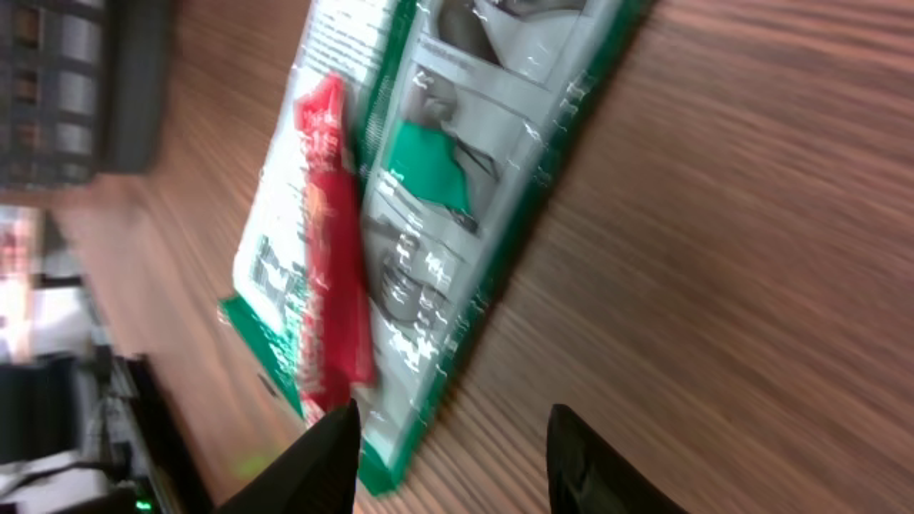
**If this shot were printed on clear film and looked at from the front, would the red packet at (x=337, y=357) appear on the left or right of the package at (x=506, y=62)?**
left

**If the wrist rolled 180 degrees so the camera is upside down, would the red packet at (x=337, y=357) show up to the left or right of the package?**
right

